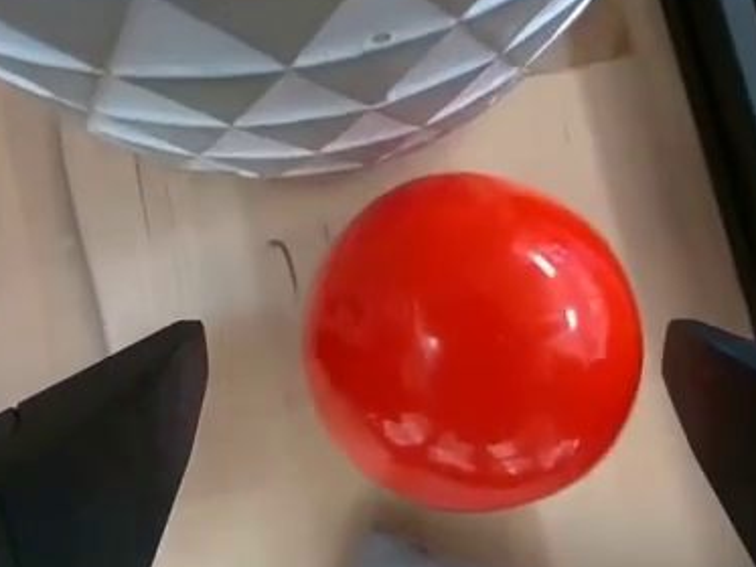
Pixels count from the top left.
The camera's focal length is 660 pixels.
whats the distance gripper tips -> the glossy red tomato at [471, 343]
Approx. 20 mm

